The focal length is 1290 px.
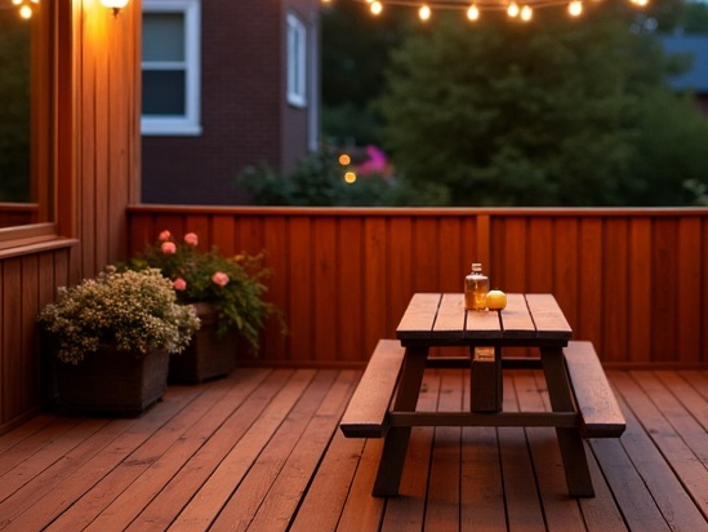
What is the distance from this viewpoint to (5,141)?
662 centimetres

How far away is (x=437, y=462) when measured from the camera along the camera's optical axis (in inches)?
229

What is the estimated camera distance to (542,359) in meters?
5.38

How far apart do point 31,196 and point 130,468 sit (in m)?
2.05

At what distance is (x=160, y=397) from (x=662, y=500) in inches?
126

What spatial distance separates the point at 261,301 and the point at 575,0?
9.42 feet

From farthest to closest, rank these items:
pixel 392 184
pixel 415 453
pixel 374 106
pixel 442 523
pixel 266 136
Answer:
pixel 374 106, pixel 392 184, pixel 266 136, pixel 415 453, pixel 442 523

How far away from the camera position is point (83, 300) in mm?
6910

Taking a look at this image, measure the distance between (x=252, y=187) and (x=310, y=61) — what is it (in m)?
4.32

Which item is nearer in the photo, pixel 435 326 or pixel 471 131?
pixel 435 326

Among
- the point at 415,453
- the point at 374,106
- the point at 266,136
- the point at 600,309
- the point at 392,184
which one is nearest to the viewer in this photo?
the point at 415,453

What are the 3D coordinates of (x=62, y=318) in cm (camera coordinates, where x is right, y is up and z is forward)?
(-150, -27, 686)

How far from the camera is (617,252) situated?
27.6ft

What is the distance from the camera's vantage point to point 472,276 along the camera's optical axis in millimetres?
5942

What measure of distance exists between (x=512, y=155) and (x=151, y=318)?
13452 millimetres

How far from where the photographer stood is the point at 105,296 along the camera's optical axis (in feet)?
22.5

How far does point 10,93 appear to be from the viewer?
22.0ft

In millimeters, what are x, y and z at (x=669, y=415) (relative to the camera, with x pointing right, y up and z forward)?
(1685, -797, 6830)

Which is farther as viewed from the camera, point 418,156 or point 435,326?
point 418,156

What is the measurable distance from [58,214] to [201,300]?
1.06 metres

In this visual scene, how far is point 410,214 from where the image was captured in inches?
336

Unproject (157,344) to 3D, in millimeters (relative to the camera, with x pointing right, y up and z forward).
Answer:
(-1007, -400, 6824)

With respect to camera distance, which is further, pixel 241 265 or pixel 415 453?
pixel 241 265
